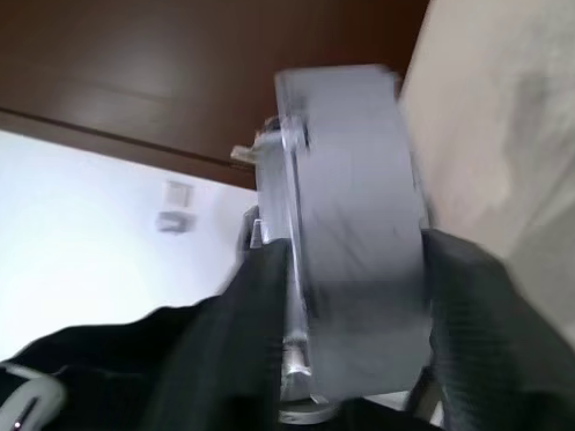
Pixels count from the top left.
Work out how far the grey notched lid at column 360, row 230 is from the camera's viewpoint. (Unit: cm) roughly 9.1 cm
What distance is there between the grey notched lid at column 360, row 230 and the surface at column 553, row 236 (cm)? roughly 19.4 cm
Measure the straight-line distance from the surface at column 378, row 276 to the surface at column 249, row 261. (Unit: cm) roughly 2.6 cm
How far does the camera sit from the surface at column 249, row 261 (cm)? roughly 8.9 cm
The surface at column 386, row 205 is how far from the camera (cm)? roughly 9.2 cm
